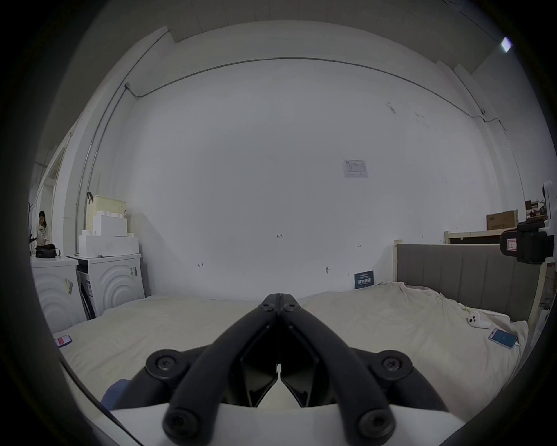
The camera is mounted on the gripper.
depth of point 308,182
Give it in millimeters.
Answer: 1240
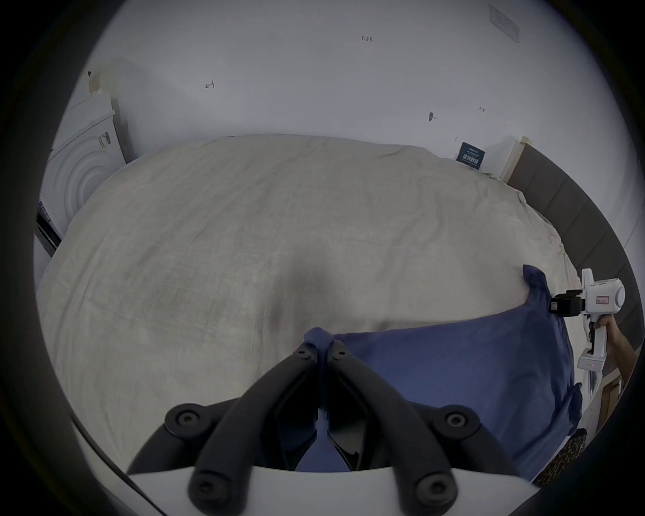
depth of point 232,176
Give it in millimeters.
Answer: 382
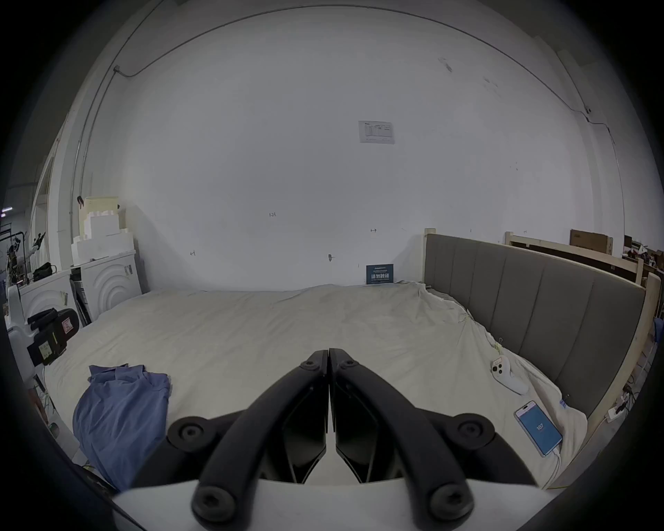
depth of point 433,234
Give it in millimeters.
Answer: 1028
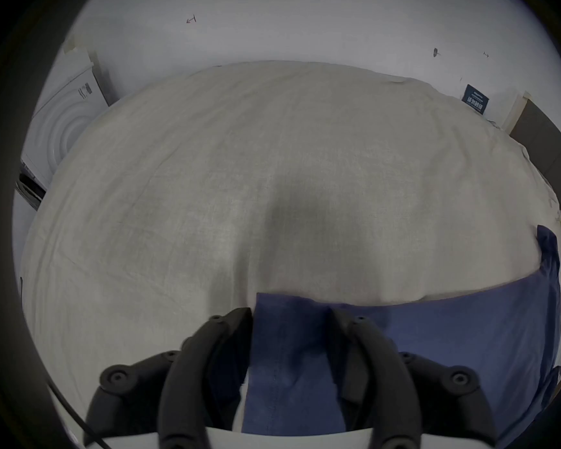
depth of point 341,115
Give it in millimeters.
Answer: 217
